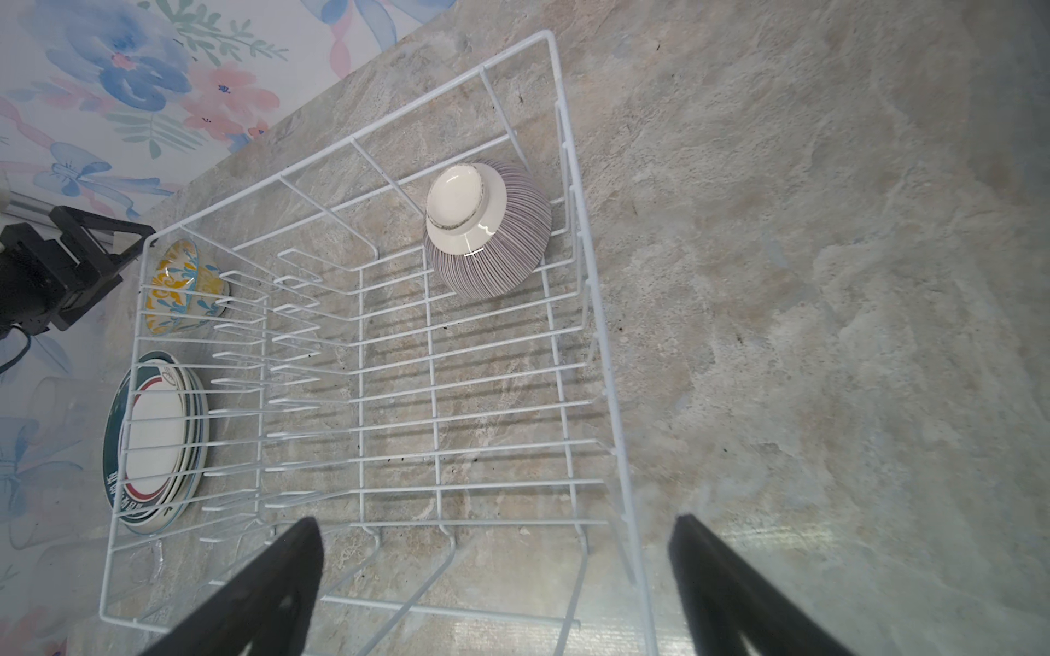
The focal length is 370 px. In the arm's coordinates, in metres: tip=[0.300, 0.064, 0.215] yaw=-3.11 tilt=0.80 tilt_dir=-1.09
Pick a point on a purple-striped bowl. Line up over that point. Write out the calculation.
Purple-striped bowl: at (488, 232)
Where the gripper would land: (604, 462)
Gap right in the picture ≈ -0.061 m
Gap up in the picture ≈ 0.153 m
Picture right, in the arm's axes = (cos(yaw), sin(yaw)) = (cos(-3.11), sin(-3.11)) = (-1.000, -0.032)
Picture up, in the arm's axes = (-sin(yaw), cos(yaw)) = (0.032, -1.000)
Move = gap right × picture right + gap up × picture up = -0.061 × (-1.000, -0.032) + 0.153 × (0.032, -1.000) = (0.066, -0.151) m
New position = tip + move = (0.300, 0.064) + (0.066, -0.151) = (0.366, -0.087) m
Length of the move = √(0.066² + (-0.151)²) = 0.165 m
Already lined up (within 0.02 m)? 0.165 ≥ 0.02, so no
